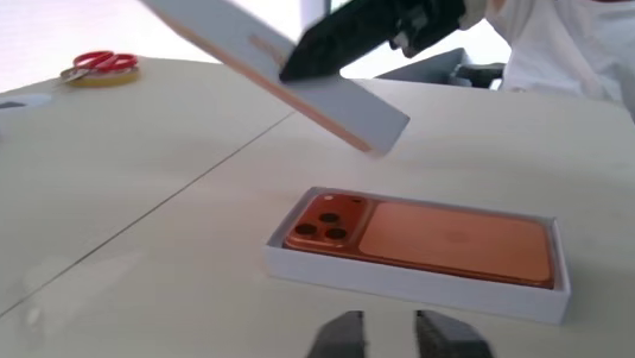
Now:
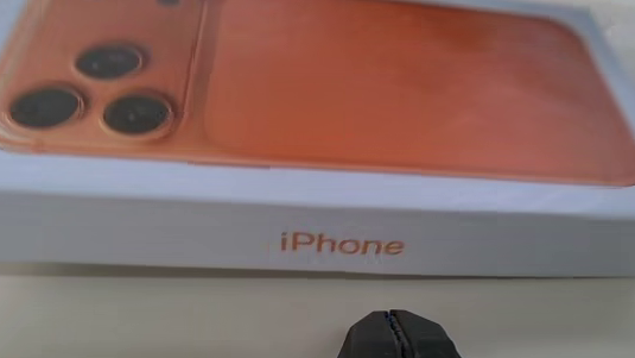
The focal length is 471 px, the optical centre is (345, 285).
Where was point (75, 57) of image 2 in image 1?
[318, 218]
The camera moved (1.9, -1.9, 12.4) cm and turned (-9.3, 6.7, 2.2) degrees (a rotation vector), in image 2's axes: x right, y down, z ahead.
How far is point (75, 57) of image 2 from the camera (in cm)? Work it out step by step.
Match in image 1: (318, 218)
Lens distortion: small
Corrected for the turn = (318, 218) rotated by (9.3, -6.7, -2.2) degrees = (256, 138)
Shift in x = 256 − 75 = 181 px
Pixels from centre = 256 − 345 = -89 px
Depth = (focal length × move right − pixels from centre × move ahead) ÷ shift = (471 × 1.9 − (-89) × 12.4) ÷ 181 = (894.9 − (-1103.6)) ÷ 181 = 1998.5 ÷ 181 = 11.0 cm
